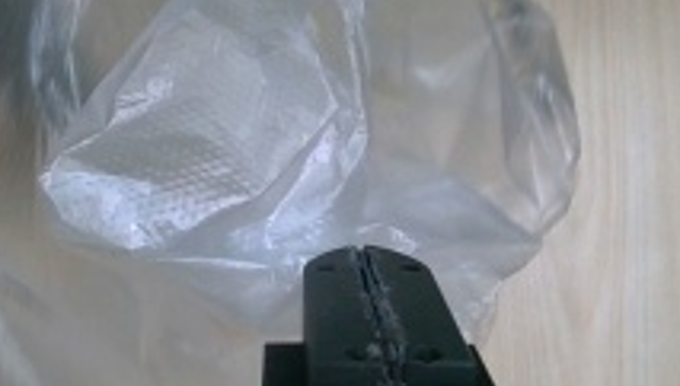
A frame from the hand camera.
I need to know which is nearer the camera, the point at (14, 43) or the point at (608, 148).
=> point at (14, 43)
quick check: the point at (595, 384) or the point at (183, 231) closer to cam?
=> point at (183, 231)
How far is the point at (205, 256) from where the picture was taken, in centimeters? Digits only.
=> 15.4
